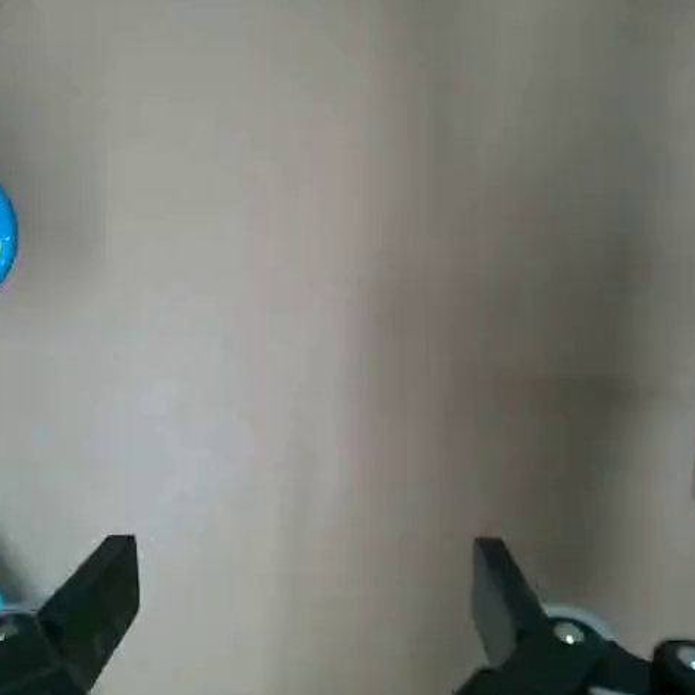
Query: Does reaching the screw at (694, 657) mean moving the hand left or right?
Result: Right, that's it.
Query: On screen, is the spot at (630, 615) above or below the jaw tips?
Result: In the picture, the spot at (630, 615) is below the jaw tips.
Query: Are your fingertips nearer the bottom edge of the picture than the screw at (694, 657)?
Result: No.
